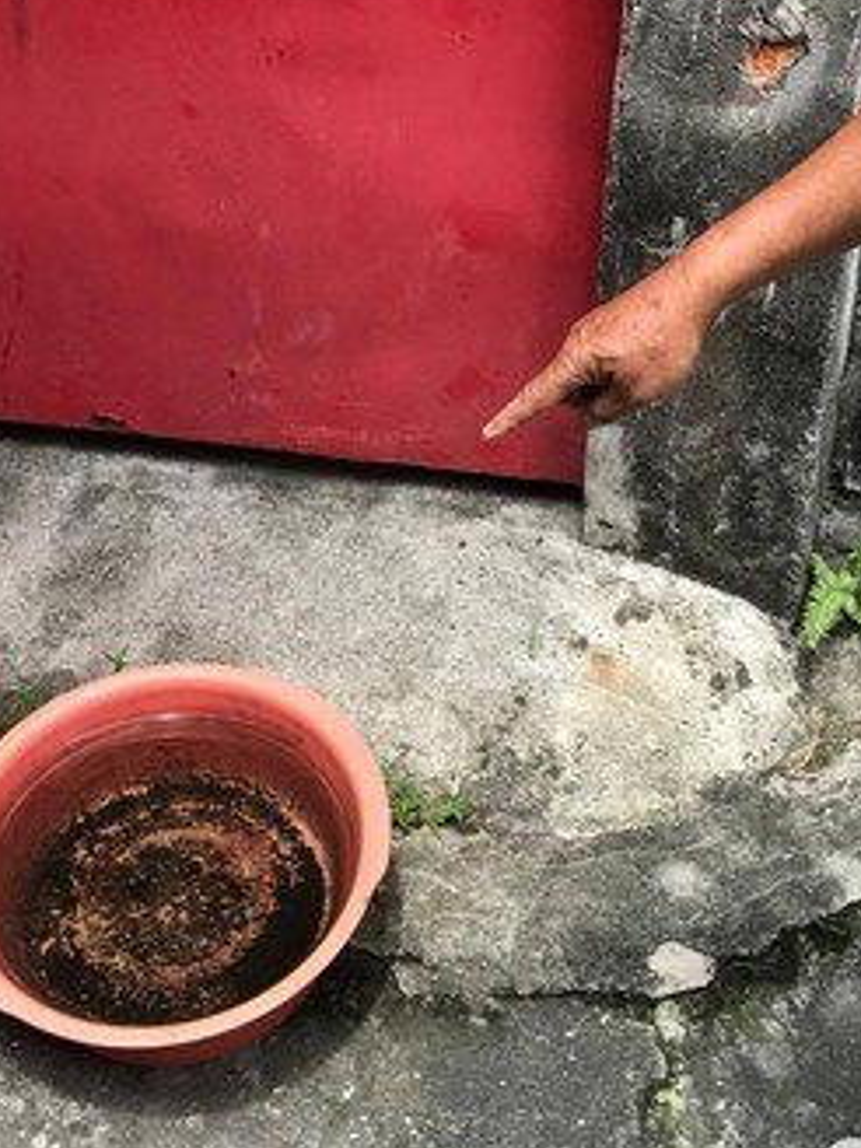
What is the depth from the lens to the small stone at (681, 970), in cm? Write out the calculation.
Opposite edges: (646, 968), (716, 968)
Physical size across the line of sight ≈ 11.5 cm
Size in the image = 716 - 646 = 70 px
Focal length ≈ 1560 px
Depth = focal length × physical size / size in the image = 1560 × 11.5 / 70 = 256.3 cm
